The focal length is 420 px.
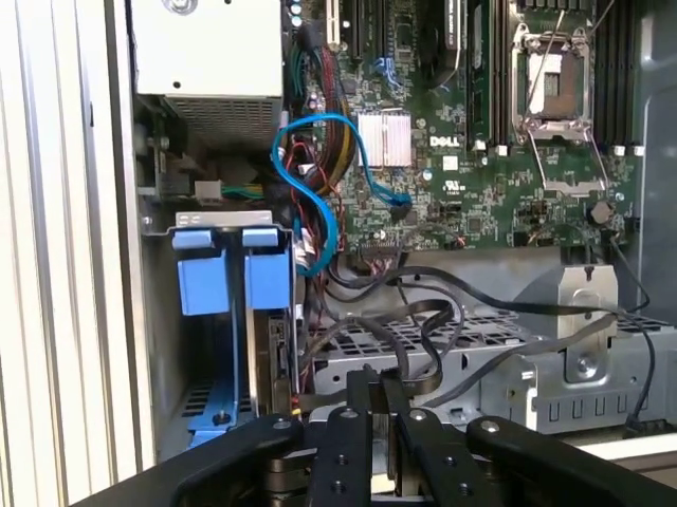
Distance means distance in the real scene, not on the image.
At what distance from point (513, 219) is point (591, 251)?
87 millimetres

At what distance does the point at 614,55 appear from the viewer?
0.372 m

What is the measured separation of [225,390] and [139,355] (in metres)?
0.103

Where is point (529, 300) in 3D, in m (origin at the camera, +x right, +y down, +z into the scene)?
(0.148, 0.032, 0.323)

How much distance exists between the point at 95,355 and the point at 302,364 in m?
0.198

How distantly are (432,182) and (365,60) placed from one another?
0.367 ft

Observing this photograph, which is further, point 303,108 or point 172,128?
point 303,108

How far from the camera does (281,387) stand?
0.209 m

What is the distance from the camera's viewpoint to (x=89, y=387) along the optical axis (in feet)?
1.077

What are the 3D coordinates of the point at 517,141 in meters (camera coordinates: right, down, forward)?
(0.157, -0.103, 0.363)

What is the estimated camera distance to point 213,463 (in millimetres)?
90

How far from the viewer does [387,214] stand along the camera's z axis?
13.70 inches

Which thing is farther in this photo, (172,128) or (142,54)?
(172,128)

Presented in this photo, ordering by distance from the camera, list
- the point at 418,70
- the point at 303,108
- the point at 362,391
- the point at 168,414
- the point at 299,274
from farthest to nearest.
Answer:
the point at 418,70 → the point at 303,108 → the point at 299,274 → the point at 168,414 → the point at 362,391

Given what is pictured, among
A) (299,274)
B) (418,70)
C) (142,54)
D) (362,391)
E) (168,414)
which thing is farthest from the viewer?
(418,70)

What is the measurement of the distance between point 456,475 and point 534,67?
1.242 ft

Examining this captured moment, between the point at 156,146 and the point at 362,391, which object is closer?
the point at 362,391

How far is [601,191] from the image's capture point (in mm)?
386

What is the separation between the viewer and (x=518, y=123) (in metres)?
0.361

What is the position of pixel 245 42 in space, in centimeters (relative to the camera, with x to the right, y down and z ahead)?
(-4.0, -9.5, 18.2)

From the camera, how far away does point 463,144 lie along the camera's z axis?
355 millimetres

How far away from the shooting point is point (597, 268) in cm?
29.8

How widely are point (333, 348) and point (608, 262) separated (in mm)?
283
